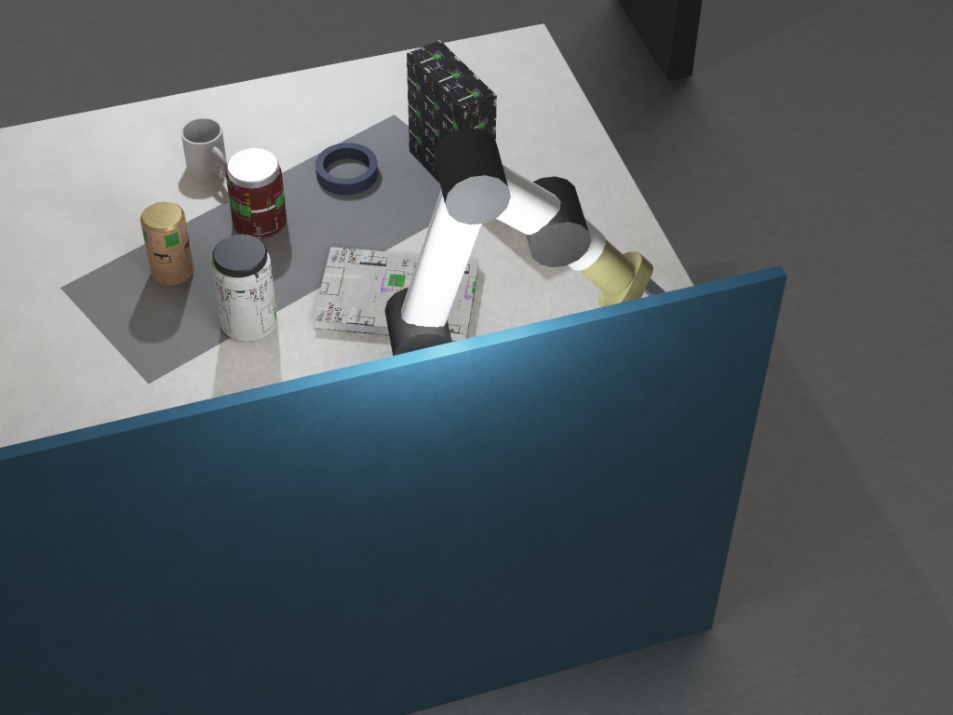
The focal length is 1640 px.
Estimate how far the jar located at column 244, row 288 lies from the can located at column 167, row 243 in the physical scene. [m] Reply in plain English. From the can located at column 167, row 243 to the jar located at column 244, row 288 it is 0.17 metres.
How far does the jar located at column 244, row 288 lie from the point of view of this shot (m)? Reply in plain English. Along the camera's viewing axis, the jar located at column 244, row 288 is 2.35 metres out.
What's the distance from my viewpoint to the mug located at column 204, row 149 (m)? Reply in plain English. The z-distance from the camera to the mug located at column 204, row 149 is 2.63 metres.
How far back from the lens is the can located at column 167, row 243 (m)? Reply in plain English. The can located at column 167, row 243 lies at roughly 2.45 metres from the camera.
